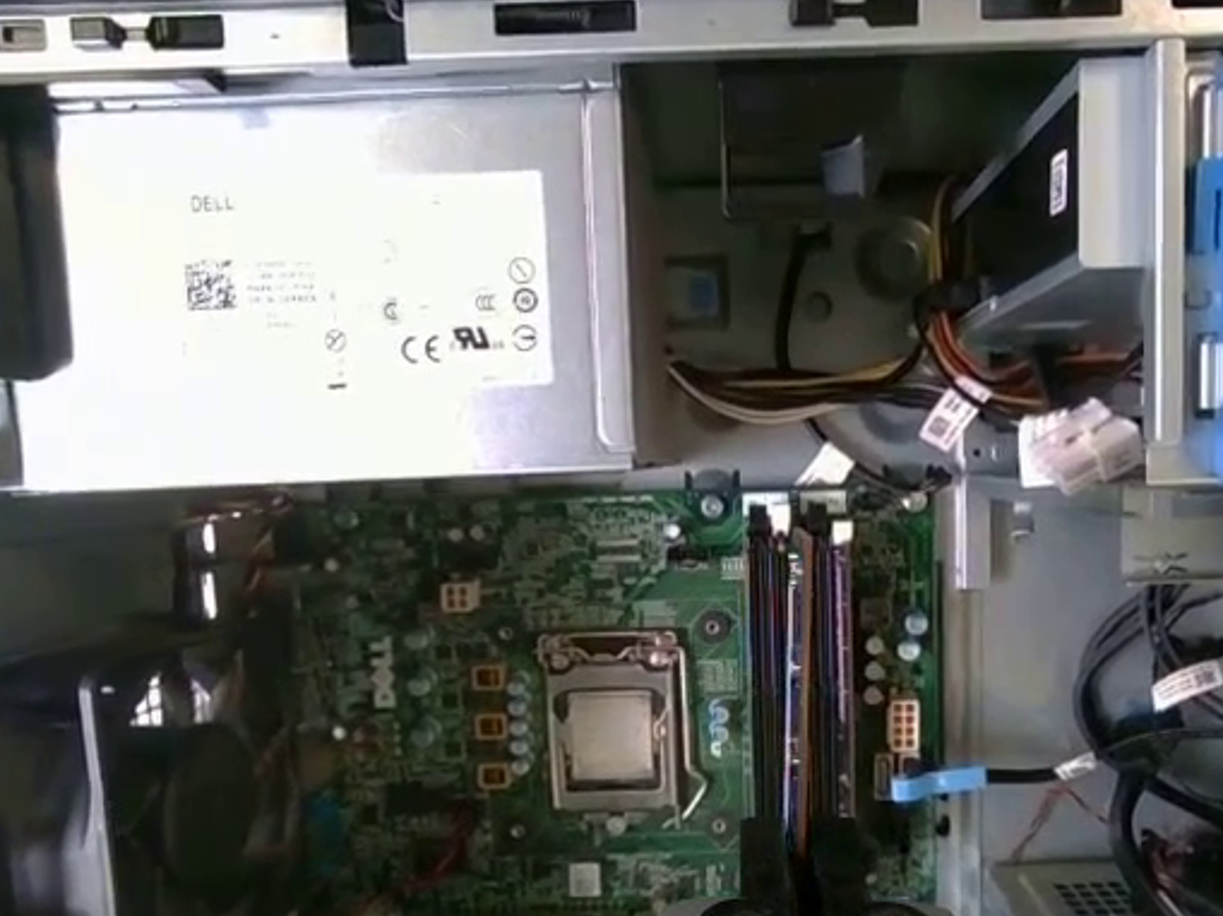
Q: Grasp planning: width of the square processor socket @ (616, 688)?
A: 50 mm
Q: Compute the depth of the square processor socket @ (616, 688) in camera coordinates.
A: 341 mm
